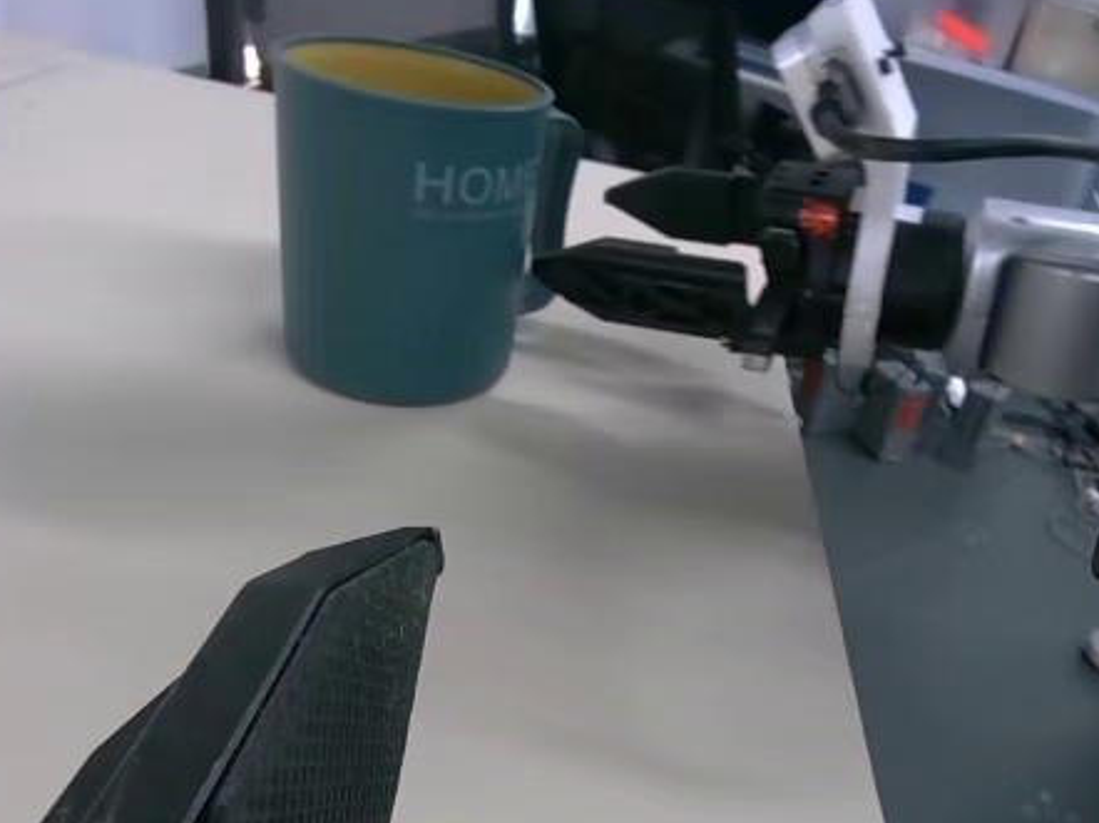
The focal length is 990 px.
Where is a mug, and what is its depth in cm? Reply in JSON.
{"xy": [399, 212], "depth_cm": 28.1}
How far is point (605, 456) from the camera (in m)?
0.316
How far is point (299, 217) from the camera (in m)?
0.291
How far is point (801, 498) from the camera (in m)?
0.316
